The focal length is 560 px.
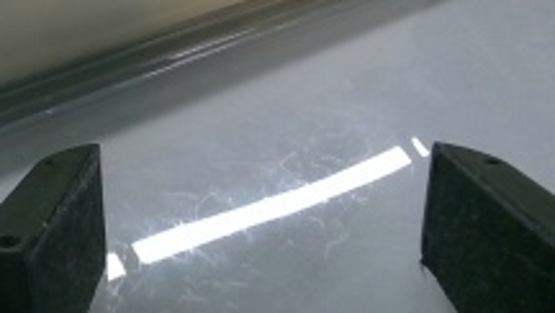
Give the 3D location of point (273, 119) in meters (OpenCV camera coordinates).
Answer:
(-0.001, -0.010, 0.144)

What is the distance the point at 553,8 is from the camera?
0.19m

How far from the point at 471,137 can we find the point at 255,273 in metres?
0.07

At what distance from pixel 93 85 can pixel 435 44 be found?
0.10 metres

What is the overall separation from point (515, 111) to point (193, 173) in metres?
0.09

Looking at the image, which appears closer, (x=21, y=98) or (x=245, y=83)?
(x=21, y=98)

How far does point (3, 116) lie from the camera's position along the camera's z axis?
0.13 m

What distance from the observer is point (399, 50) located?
168 mm

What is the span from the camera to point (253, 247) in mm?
124

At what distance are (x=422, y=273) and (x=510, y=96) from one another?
6.6cm

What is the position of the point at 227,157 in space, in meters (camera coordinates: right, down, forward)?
(-0.013, 0.000, 0.135)

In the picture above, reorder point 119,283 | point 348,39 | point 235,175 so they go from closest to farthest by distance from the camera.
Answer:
1. point 119,283
2. point 235,175
3. point 348,39

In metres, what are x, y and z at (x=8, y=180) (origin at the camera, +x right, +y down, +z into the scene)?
(-0.060, 0.006, 0.119)

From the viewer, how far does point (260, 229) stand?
5.00 inches

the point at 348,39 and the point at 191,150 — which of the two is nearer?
the point at 191,150

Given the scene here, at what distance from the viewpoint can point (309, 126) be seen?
0.478ft

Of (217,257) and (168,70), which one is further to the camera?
(168,70)

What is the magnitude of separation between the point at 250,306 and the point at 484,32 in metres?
0.12

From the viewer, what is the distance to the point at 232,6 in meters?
0.15

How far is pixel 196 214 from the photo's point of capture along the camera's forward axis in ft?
0.41

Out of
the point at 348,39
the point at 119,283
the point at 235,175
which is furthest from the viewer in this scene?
the point at 348,39

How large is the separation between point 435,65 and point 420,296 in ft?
0.24

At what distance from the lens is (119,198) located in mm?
123
